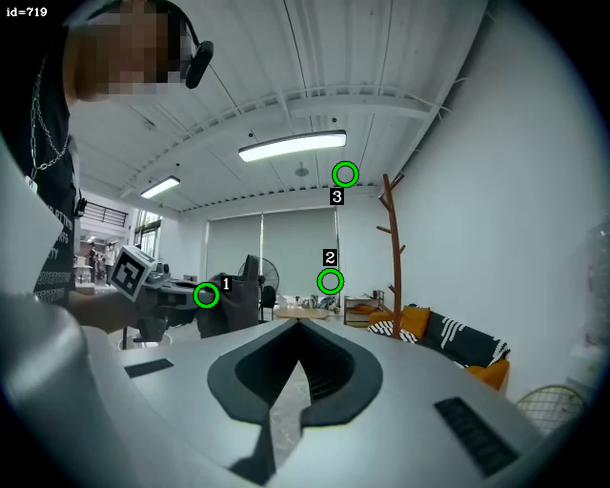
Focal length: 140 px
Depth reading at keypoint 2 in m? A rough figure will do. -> 2.9 m.
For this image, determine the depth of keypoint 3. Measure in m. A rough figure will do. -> 2.5 m.
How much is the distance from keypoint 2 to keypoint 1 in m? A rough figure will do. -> 2.8 m.
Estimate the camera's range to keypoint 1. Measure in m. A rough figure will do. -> 0.2 m.
